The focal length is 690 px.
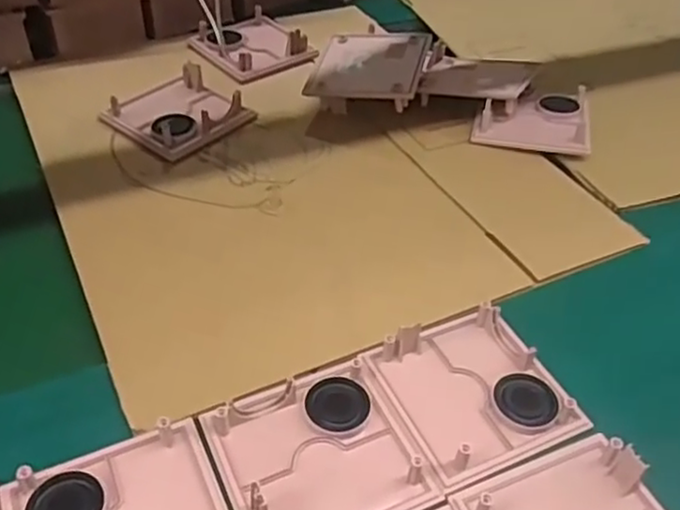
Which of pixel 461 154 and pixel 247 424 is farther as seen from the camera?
pixel 461 154

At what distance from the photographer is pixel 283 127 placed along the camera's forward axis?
0.658 metres

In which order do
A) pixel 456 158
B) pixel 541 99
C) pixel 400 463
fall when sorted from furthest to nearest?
pixel 541 99 > pixel 456 158 > pixel 400 463

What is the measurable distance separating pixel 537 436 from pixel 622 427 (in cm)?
18.0

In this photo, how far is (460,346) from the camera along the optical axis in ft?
1.511

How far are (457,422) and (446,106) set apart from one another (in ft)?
1.208

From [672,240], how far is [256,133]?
1.231 feet

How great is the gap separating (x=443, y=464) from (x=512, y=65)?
46.8 centimetres

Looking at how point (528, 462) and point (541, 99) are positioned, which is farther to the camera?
point (541, 99)

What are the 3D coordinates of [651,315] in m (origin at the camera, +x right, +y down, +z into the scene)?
(0.252, 0.049, 0.556)

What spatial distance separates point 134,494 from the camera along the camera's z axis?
0.376 m

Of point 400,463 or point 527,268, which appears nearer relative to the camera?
point 400,463

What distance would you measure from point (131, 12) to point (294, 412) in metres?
0.547

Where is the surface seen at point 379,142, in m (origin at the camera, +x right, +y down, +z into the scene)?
(0.037, -0.104, 0.640)

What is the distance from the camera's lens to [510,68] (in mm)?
713

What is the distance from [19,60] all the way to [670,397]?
0.703 meters

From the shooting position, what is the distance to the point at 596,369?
22.62 inches

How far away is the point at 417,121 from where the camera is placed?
2.195 feet

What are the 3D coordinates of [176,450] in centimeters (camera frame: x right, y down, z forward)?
(-9.4, 11.3, 39.6)

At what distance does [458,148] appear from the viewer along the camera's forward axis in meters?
0.638

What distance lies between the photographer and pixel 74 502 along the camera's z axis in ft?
1.182

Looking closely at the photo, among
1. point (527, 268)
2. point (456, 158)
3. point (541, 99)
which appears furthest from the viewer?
point (541, 99)

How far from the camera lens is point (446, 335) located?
467mm
